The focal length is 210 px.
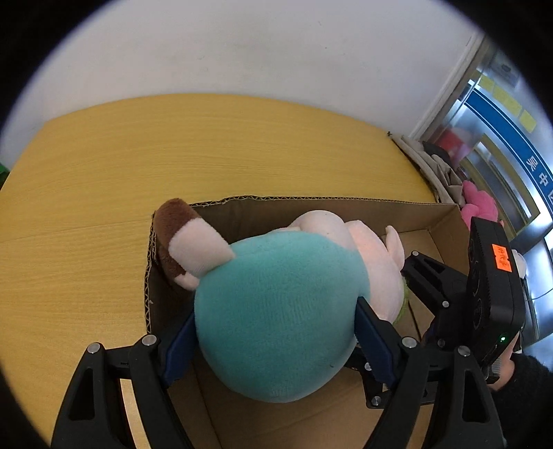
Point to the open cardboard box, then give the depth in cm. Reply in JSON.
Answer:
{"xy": [311, 204], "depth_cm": 16.2}

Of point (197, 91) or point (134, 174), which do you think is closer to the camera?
point (134, 174)

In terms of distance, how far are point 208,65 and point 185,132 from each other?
23.8cm

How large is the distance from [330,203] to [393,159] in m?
0.468

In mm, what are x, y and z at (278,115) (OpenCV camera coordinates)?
(3, -274, 420)

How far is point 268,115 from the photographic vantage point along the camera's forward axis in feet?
1.337

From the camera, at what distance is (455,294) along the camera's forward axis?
0.107 metres

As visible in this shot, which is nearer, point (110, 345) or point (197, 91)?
point (110, 345)

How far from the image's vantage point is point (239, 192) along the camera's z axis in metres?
0.257

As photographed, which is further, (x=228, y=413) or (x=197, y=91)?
(x=197, y=91)

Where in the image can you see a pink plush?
[480, 204]

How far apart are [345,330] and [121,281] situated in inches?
7.48

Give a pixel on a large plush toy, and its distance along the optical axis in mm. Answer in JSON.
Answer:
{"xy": [277, 311], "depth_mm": 83}

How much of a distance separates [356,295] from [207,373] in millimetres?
127

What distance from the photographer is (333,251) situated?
10.2 centimetres

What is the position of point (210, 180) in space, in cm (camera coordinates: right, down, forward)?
(-8.5, -7.4, 25.6)

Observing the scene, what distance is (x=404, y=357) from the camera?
6.1 cm

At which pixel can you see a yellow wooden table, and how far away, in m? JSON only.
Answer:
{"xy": [104, 207], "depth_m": 0.188}

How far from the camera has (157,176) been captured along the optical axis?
23.4 cm

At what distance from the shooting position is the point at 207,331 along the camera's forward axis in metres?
0.085

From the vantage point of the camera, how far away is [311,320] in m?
0.085
